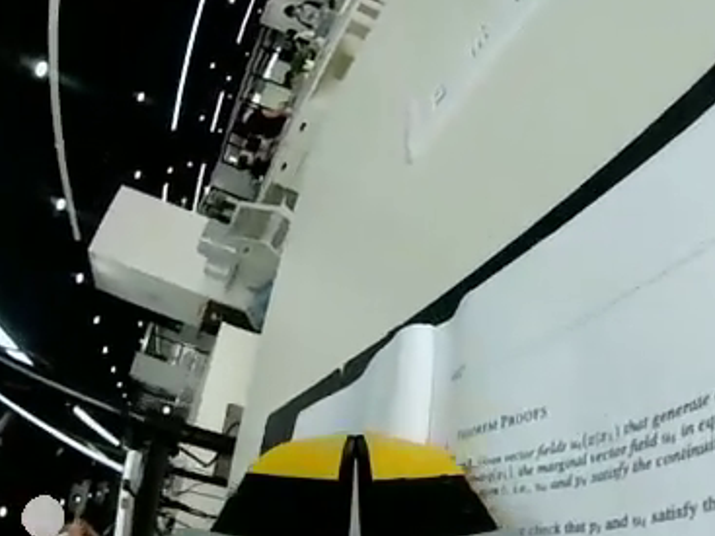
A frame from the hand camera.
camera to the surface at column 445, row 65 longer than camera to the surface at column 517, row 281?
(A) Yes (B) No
(A) Yes
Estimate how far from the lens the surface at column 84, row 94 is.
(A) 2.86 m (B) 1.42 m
(A) 2.86 m
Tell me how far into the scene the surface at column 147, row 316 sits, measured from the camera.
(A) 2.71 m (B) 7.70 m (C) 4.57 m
(C) 4.57 m
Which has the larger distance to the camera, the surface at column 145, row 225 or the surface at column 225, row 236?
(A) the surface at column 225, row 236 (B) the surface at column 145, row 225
(B) the surface at column 145, row 225
